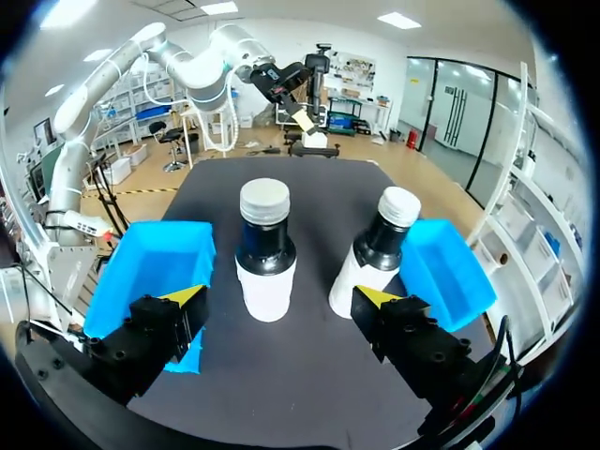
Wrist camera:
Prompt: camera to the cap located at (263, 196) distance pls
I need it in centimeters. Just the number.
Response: 14.6

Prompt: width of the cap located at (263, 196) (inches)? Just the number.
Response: 1.4

